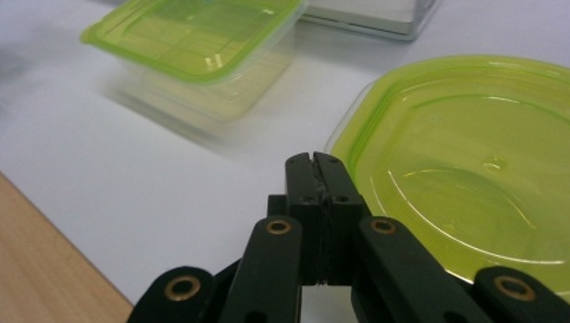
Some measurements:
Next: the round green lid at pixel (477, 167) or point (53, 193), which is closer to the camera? round green lid at pixel (477, 167)
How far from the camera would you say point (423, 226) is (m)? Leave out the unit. 0.140
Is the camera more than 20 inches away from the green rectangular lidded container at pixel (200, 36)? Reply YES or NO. NO
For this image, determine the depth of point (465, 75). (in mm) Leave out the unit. 188
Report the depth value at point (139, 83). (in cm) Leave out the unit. 26.6
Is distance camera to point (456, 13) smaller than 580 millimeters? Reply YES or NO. YES
